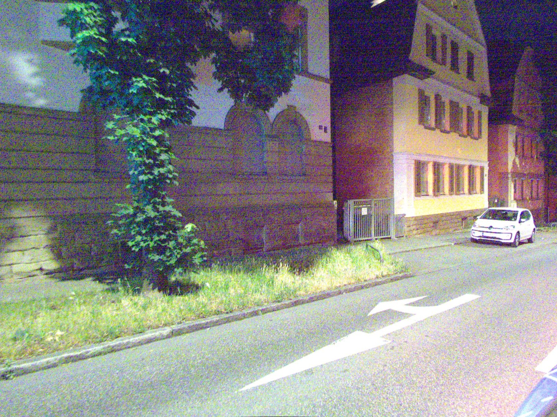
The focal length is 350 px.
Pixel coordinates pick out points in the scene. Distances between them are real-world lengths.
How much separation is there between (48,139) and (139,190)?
299 cm

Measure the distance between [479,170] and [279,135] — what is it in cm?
1529

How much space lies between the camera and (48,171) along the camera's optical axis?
6362 mm

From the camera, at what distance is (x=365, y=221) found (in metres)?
12.8

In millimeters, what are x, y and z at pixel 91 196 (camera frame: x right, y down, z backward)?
(-3720, -231, -6862)

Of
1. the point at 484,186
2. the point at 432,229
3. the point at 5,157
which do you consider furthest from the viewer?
the point at 484,186

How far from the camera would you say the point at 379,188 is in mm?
15694

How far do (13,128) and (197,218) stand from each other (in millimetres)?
3859

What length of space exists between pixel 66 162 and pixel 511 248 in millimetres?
13862

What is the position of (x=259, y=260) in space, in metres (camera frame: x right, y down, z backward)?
(-0.47, 1.21, -8.35)

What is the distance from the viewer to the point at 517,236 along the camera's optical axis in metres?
13.2

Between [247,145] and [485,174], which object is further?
[485,174]

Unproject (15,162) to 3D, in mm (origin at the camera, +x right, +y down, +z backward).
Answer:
(-4598, -782, -6043)

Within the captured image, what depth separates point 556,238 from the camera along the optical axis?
16.2 meters

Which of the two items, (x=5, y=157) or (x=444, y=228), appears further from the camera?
(x=444, y=228)

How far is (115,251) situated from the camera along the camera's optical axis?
7072 mm

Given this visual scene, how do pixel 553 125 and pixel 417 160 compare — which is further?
pixel 553 125

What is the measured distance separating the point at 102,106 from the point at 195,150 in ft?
11.4

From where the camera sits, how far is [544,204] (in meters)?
28.5

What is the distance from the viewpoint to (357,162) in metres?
16.5

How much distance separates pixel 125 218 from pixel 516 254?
1122cm

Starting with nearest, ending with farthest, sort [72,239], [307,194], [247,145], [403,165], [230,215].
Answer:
1. [72,239]
2. [230,215]
3. [247,145]
4. [307,194]
5. [403,165]

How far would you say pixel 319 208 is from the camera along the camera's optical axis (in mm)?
10982
